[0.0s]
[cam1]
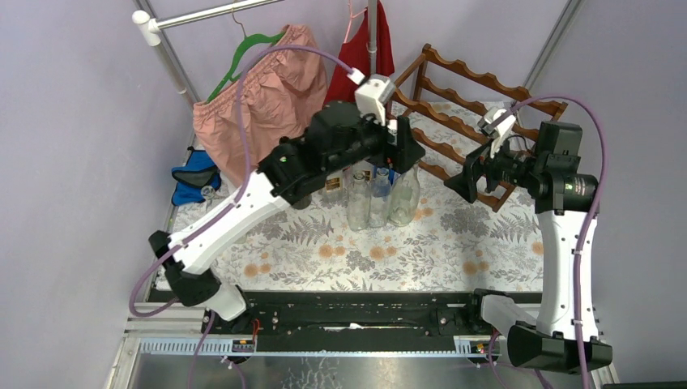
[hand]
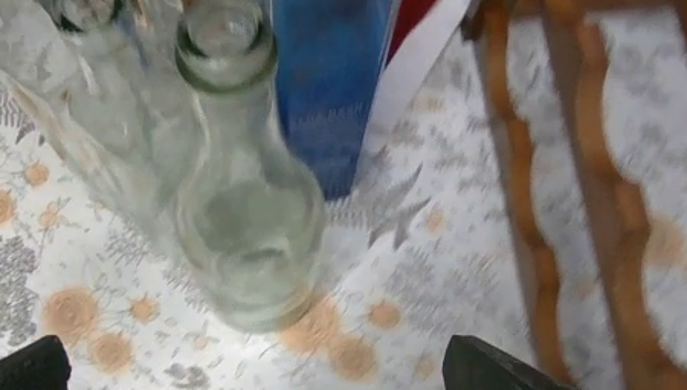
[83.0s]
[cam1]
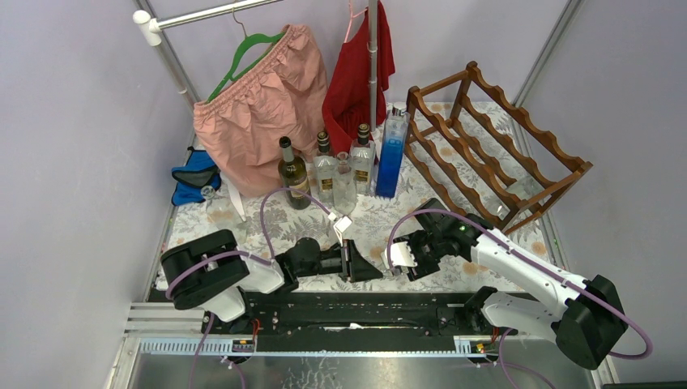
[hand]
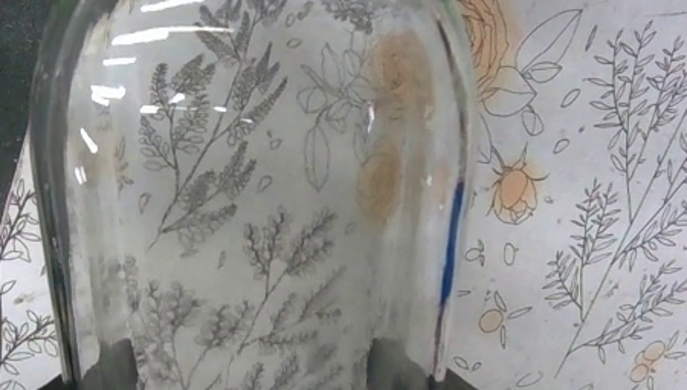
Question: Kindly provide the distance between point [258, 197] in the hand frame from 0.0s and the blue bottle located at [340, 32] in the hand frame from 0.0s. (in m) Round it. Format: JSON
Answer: {"value_m": 0.08}

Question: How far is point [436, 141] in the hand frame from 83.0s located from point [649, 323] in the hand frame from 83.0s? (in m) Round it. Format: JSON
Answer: {"value_m": 0.12}

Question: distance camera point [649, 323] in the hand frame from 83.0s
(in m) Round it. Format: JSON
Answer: {"value_m": 0.27}

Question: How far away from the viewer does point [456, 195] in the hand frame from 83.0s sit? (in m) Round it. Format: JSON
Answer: {"value_m": 0.23}

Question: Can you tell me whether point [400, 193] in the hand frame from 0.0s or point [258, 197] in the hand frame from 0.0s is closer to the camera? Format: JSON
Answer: {"value": "point [258, 197] in the hand frame from 0.0s"}

